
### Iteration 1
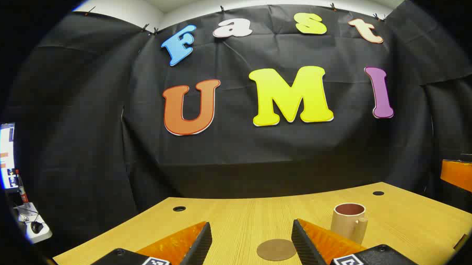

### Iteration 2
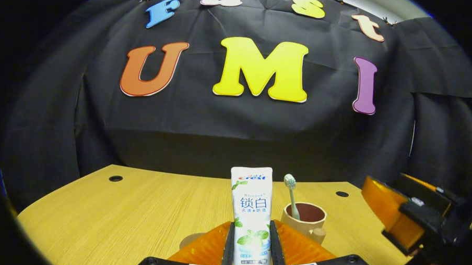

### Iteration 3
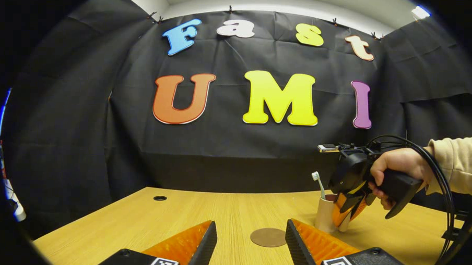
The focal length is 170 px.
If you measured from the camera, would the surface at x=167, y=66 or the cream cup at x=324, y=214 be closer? It's the cream cup at x=324, y=214.
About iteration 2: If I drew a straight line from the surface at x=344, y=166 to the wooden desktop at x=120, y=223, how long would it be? Around 32.5 in.
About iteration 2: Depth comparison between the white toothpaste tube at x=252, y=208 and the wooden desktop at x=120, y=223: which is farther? The wooden desktop is more distant.
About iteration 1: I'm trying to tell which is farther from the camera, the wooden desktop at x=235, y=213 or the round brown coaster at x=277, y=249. the wooden desktop
